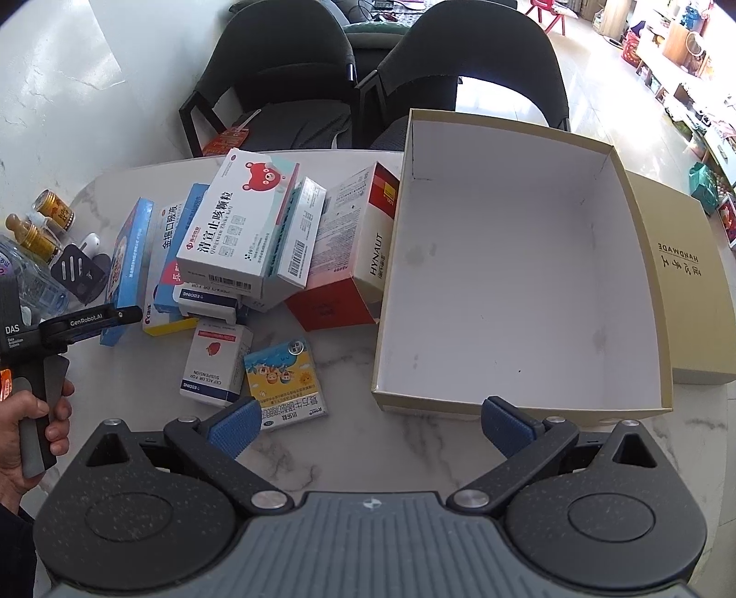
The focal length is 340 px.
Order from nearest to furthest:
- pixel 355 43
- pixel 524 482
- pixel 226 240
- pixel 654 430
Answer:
pixel 524 482
pixel 226 240
pixel 654 430
pixel 355 43

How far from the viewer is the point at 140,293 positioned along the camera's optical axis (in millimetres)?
374

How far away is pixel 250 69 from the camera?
85.2 centimetres

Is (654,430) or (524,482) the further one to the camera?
(654,430)

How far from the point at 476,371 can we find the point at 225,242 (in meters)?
0.257

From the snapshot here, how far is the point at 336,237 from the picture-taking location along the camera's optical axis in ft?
1.003

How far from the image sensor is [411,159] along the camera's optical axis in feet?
1.189

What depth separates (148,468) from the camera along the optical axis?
58 mm

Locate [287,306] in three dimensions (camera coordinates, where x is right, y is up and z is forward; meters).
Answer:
(-0.082, 0.013, 0.334)

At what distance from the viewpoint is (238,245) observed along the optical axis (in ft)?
0.846

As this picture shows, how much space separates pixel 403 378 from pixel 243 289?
0.168 metres

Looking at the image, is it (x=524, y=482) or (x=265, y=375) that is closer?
(x=524, y=482)

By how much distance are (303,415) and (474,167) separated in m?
0.337

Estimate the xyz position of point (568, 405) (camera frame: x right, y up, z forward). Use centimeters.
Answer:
(20.0, -8.7, 30.0)

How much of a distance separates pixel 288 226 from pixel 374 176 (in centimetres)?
9.3

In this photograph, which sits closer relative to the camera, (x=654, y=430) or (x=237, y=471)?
(x=237, y=471)

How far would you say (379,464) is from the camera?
0.302 metres

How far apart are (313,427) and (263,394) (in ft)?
0.190

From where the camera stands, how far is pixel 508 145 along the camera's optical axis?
332mm

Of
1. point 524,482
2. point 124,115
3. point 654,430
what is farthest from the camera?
point 124,115

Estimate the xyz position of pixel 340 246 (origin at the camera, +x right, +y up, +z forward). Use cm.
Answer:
(-2.6, 6.3, 29.4)

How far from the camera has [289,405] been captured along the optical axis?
12.08 inches

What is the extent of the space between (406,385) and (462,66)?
88.5cm
